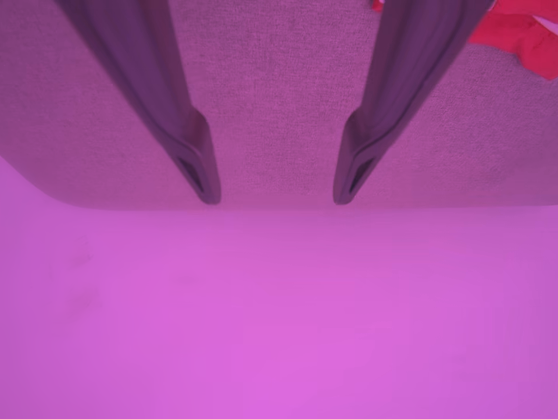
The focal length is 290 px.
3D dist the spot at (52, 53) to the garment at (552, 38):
436 millimetres
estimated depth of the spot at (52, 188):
420 millimetres
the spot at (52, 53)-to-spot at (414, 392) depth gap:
274 millimetres
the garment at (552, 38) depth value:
235 millimetres
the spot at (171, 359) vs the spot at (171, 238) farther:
the spot at (171, 238)
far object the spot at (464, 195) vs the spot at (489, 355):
the spot at (489, 355)
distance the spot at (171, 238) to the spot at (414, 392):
571 millimetres
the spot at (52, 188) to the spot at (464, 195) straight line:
663 millimetres
